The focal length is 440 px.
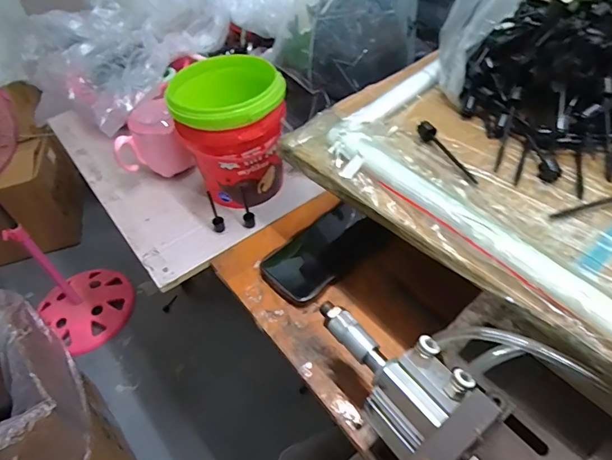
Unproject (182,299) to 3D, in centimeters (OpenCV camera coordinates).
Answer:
(-37.7, 21.1, 133.1)

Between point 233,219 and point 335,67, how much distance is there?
9.05 inches

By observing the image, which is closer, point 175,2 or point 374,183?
point 374,183

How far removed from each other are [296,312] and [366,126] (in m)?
0.202

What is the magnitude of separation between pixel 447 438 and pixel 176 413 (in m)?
1.056

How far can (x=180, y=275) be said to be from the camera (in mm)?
515

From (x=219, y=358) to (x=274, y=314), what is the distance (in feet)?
2.733

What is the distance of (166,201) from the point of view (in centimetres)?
60.1

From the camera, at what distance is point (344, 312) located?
369 mm

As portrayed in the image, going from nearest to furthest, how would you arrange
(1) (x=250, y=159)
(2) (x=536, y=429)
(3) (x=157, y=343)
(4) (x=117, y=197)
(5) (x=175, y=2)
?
(2) (x=536, y=429)
(1) (x=250, y=159)
(4) (x=117, y=197)
(5) (x=175, y=2)
(3) (x=157, y=343)

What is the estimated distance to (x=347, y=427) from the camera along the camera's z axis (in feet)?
1.240

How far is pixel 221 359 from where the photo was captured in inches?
48.00

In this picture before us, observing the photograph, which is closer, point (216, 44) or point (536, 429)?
point (536, 429)

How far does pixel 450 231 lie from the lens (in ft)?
1.081

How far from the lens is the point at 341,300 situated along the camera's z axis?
460 mm

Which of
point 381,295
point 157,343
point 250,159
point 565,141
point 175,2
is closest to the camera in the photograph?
point 565,141

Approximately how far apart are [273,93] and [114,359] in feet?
3.552

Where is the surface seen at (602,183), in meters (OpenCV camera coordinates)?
(0.242, -0.038, 0.357)

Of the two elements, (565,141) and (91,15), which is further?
(91,15)

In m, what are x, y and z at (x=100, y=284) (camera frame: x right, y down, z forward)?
(-0.649, 0.172, 1.377)

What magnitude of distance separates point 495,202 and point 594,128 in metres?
0.115

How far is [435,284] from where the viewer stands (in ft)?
1.419

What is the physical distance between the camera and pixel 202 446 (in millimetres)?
1097
